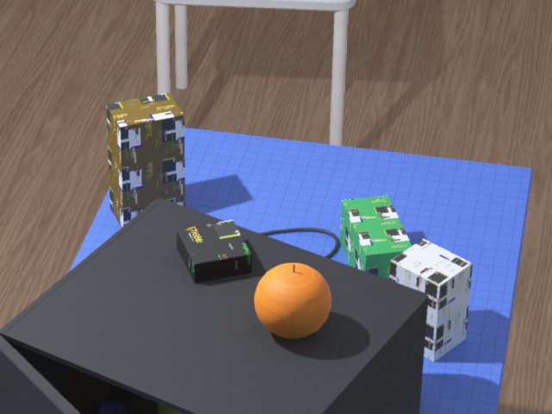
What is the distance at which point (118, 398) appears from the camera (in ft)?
7.619

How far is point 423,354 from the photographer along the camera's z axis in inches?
86.26

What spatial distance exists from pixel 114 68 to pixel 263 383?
270.8 cm

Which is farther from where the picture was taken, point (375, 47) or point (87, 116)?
point (375, 47)

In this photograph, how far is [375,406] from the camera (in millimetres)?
2106

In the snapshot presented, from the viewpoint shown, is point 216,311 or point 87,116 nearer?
point 216,311

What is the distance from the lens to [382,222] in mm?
2538

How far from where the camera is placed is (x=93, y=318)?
6.894 feet

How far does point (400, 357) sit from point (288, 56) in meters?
2.637

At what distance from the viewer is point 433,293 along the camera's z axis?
2.350 meters

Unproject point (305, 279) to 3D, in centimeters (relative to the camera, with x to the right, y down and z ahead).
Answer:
(3.2, 7.9, 204.1)

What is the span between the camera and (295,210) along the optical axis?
2.682 metres

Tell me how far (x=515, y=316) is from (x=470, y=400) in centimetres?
151.6

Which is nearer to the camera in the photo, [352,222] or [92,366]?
[92,366]

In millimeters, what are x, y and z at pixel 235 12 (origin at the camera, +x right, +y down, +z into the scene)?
(-106, -502, 4892)

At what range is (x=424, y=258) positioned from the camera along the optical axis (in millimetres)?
2383

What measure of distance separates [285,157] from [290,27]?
206.9cm
